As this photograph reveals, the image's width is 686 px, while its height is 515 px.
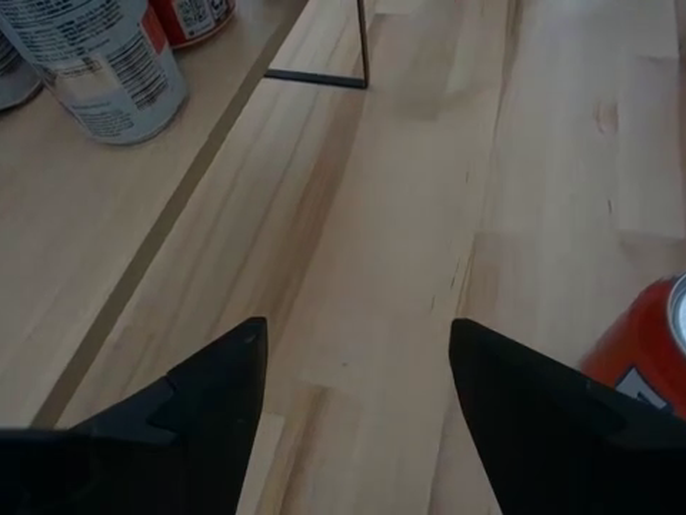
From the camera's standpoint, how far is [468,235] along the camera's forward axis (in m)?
0.341

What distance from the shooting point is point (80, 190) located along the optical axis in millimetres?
202

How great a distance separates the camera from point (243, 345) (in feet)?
0.282

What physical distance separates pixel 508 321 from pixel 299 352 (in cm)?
13.8

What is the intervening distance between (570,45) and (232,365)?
1.560ft

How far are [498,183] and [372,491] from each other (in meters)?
0.238

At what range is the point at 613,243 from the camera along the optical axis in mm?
326

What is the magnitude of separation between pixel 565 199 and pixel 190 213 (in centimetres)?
29.2

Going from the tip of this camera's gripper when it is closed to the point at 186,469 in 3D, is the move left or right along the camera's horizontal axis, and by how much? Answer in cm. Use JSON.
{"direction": "left", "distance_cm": 2.4}

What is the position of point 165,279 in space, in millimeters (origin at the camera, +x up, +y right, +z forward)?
(-17, -137, 349)

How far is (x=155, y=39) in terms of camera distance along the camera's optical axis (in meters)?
0.196

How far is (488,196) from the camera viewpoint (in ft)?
1.174

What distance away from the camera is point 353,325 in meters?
0.314

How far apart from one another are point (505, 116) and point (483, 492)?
0.293 m

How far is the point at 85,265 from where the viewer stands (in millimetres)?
181

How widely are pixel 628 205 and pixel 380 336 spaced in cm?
20.4

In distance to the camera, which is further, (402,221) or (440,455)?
(402,221)

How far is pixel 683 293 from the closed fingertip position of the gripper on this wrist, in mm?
142

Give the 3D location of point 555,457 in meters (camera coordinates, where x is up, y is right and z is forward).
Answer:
(-0.029, 0.031, 0.069)

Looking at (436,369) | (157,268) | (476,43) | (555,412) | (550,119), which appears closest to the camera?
(555,412)

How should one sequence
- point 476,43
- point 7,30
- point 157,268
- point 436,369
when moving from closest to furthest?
point 7,30
point 436,369
point 157,268
point 476,43

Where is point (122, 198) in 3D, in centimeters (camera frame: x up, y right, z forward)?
(2.6, -9.7, 19.8)

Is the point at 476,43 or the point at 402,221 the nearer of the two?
the point at 402,221

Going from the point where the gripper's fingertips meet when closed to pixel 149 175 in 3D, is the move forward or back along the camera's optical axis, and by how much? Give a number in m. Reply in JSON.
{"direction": "forward", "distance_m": 0.093}

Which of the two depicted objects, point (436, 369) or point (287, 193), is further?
point (287, 193)

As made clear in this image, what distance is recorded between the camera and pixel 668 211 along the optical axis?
33.5 cm

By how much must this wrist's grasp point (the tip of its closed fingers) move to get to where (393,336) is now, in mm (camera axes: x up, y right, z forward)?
(-32, 28, 197)
